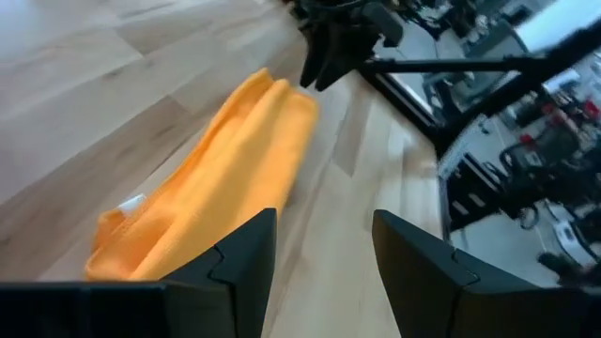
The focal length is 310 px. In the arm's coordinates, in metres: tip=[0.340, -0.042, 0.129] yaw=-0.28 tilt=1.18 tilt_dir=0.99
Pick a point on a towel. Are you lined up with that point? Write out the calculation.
Towel: at (216, 188)
Going straight down, the gripper lands at: (187, 322)
Error right in the picture ≈ -0.009 m (as if seen from straight overhead; perspective puts the point's pixel right of the landing spot)
Error up in the picture ≈ 0.094 m
Picture right, in the arm's axes = (cos(yaw), sin(yaw)) = (cos(-0.28), sin(-0.28)) = (0.961, -0.276)
Picture up, in the arm's axes = (-sin(yaw), cos(yaw)) = (0.276, 0.961)
Move = error right × picture right + error up × picture up = -0.009 × (0.961, -0.276) + 0.094 × (0.276, 0.961) = (0.017, 0.093) m
Target = tip + move = (0.340, -0.042) + (0.017, 0.093) = (0.357, 0.051) m
Distance to move = √(0.017² + 0.093²) = 0.095 m
Lined up (within 0.02 m)? 0.095 ≥ 0.02, so no
